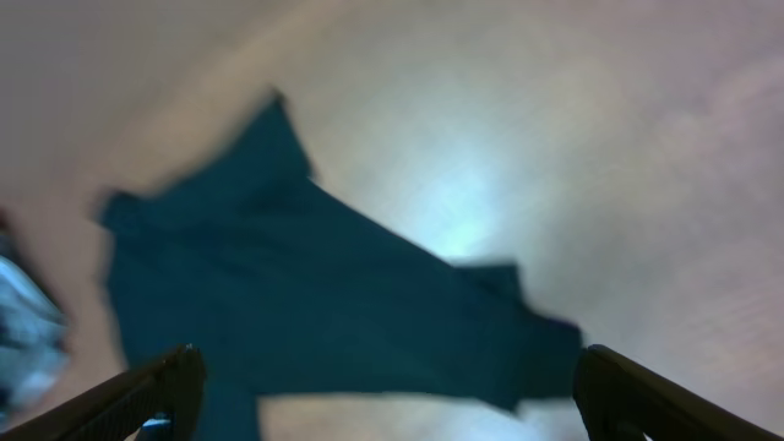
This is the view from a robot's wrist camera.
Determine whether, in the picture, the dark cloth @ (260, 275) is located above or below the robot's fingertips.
The dark cloth @ (260, 275) appears above the robot's fingertips in the picture.
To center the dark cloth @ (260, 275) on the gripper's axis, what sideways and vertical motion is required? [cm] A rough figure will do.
You'd move 17 cm to the left and 20 cm down.
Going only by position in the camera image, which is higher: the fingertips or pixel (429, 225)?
Pixel (429, 225) is higher in the camera image.
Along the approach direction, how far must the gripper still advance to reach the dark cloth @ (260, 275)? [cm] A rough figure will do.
Approx. 36 cm.
